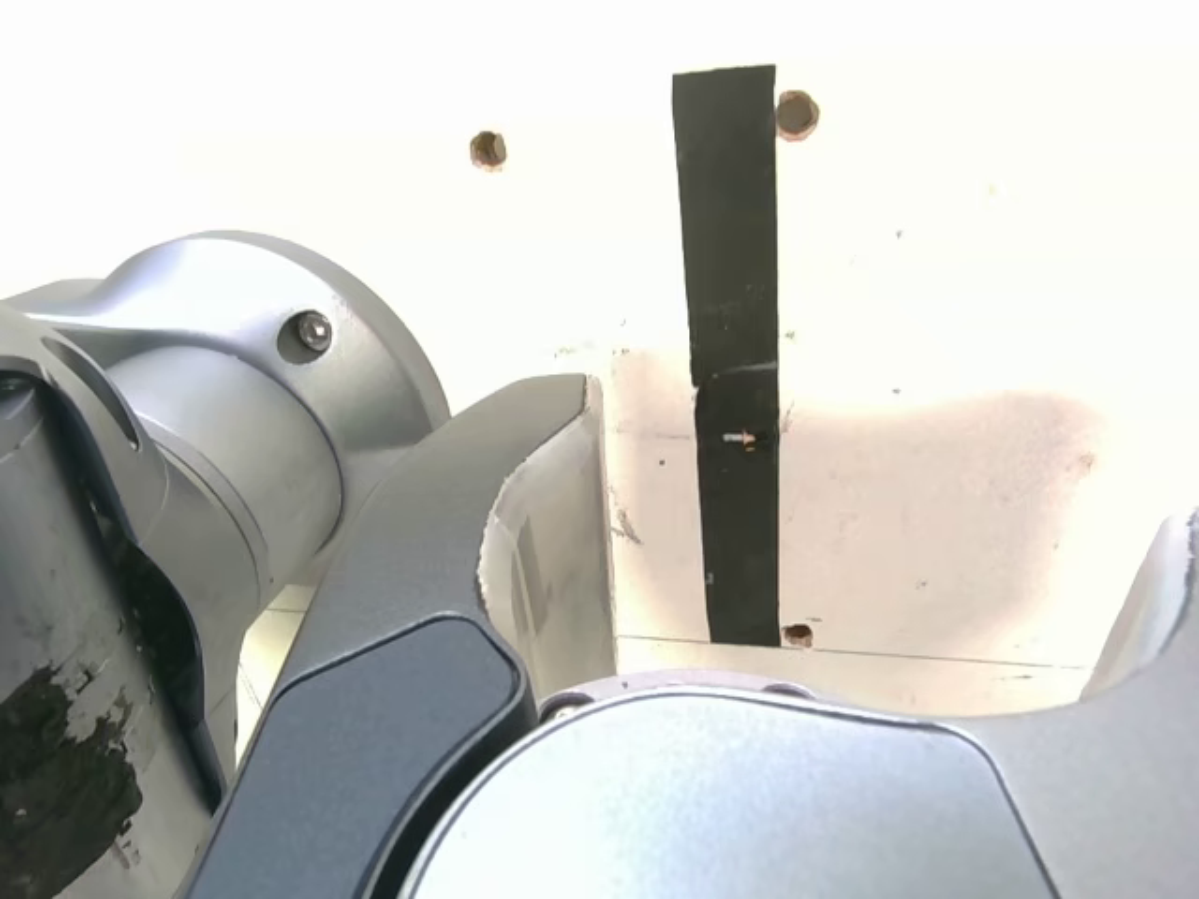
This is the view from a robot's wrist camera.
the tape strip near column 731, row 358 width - 2.0 cm.
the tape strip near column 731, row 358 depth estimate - 17.0 cm.
